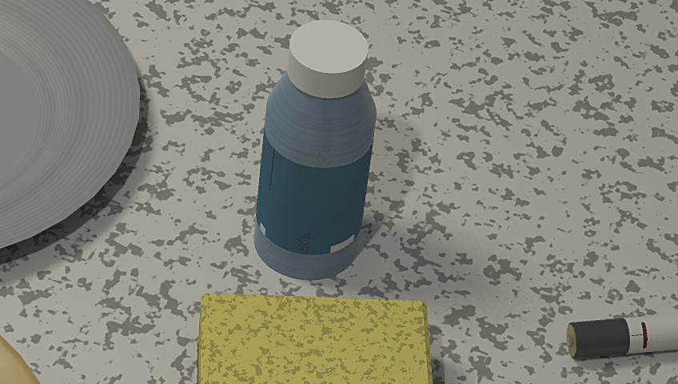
How far does the camera sit from the spot at (407, 375)? Answer in a sentence.
The spot at (407, 375) sits 982 millimeters from the camera.
i need the depth for the spot at (113, 100)
Answer in a sentence.
The distance from the camera to the spot at (113, 100) is 1097 millimeters.
How far is the battery at (623, 335) from me, looking through this camera? Answer in a sentence.
From where the picture was taken, the battery at (623, 335) is about 1031 millimeters away.
What distance is the bottle at (316, 154) from the camera at? Answer in a sentence.
Measured from the camera, the bottle at (316, 154) is 1004 millimeters away.
